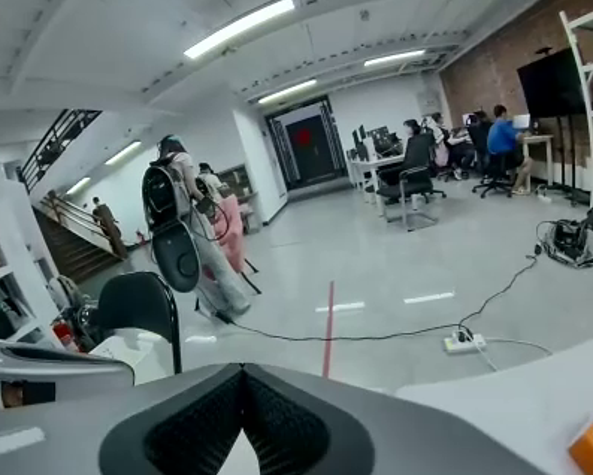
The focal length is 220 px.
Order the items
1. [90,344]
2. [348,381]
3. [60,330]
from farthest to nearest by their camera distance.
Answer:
[90,344] > [60,330] > [348,381]

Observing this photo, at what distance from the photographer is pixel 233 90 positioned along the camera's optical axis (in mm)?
4068

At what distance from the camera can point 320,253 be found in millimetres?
2463

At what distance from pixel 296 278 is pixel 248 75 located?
385.8 centimetres

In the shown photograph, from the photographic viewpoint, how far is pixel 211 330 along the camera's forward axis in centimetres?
150.2

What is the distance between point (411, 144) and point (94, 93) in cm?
392.6

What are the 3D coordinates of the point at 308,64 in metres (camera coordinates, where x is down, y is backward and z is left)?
(-3.416, -4.022, -0.380)

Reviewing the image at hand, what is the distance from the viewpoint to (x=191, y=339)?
4.670 ft

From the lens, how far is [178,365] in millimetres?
473

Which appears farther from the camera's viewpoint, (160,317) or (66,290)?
(66,290)

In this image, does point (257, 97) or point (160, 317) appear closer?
point (160, 317)

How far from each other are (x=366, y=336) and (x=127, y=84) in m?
3.956

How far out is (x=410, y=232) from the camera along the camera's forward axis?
7.915 ft

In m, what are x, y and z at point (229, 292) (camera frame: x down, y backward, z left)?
(0.417, -1.627, 0.502)

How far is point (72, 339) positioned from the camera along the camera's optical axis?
46.28 inches

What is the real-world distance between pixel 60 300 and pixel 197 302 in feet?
5.033

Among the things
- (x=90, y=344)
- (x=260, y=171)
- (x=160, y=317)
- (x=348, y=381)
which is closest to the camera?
(x=160, y=317)

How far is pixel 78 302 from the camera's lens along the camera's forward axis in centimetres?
164.3

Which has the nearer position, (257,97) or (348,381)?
(348,381)

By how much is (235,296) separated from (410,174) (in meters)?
2.132

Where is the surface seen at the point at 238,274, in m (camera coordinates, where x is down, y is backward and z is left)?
(0.309, -1.832, 0.482)

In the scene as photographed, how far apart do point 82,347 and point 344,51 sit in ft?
19.493

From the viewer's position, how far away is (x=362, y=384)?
2.984 ft
